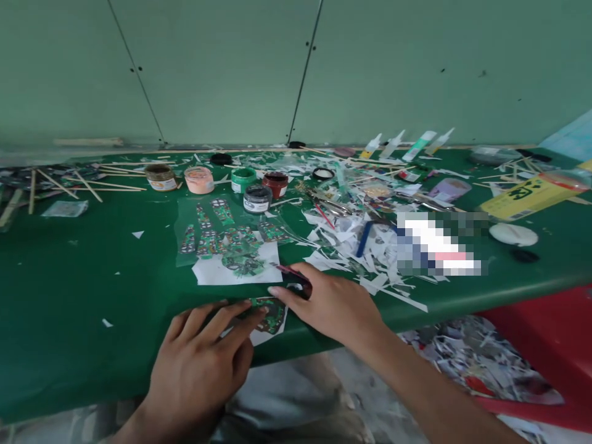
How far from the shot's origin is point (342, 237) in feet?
1.245

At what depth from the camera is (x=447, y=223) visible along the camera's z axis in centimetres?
48.7

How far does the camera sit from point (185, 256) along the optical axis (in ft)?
0.894

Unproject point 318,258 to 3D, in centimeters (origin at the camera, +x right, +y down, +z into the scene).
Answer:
(3.4, 7.9, 33.3)

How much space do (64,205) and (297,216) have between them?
0.436 m

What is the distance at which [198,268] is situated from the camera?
0.885 ft

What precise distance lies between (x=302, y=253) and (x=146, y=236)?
10.32 inches

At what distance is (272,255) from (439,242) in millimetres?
380

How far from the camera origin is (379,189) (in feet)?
1.717

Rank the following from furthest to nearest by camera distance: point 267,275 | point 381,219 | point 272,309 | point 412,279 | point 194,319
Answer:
point 381,219 > point 412,279 > point 267,275 > point 272,309 > point 194,319

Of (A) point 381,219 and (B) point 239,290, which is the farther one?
(A) point 381,219

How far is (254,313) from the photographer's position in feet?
0.767

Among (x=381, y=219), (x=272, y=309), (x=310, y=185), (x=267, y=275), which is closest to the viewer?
(x=272, y=309)

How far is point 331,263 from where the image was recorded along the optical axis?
33.1 cm

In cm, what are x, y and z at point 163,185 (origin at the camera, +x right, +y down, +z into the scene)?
(-26.8, -9.8, 36.7)

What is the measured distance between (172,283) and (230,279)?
0.079m

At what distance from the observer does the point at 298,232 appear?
368 millimetres

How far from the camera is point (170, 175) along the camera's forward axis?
366 millimetres

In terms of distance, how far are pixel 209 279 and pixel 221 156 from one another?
0.435 m

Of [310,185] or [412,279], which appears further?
[310,185]

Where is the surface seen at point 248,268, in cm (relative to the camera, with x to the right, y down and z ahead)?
(-7.2, 9.3, 28.7)

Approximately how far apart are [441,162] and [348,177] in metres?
0.389

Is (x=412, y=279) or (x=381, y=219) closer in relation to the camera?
(x=412, y=279)
